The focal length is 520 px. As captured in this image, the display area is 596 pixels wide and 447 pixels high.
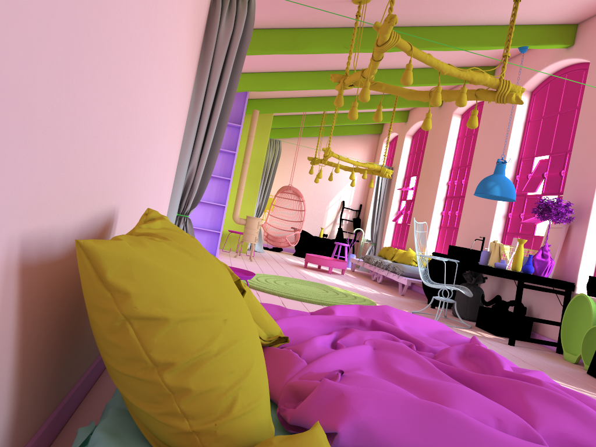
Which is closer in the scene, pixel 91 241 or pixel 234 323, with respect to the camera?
pixel 91 241

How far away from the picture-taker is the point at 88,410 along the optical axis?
2.03 m

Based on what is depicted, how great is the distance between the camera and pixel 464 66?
340 inches

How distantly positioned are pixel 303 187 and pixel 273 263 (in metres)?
4.84

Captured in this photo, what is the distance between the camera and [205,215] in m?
9.14

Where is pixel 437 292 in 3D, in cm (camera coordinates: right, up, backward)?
(211, -95, -781)

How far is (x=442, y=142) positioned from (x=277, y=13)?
567 centimetres

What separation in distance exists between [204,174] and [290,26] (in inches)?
103

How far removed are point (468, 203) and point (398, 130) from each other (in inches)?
196

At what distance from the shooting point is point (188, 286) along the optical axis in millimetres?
1329

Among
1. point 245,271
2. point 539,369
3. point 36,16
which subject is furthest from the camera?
point 539,369

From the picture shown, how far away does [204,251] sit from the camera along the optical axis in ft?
5.59

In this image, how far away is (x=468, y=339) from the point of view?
3.18 meters

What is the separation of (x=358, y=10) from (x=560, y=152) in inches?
137

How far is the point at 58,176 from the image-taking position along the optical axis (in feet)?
4.28

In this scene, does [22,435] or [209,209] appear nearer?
[22,435]

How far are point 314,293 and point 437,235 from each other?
179 inches

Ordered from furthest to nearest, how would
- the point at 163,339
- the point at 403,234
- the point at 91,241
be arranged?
the point at 403,234, the point at 163,339, the point at 91,241

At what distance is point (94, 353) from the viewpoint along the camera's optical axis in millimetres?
2244

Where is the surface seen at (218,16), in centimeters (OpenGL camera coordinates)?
(-67, 181, -437)

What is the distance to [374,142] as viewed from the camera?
48.9 feet

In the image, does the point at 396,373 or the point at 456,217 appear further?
the point at 456,217

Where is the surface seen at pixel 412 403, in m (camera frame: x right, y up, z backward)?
(0.35, -0.54, -1.60)
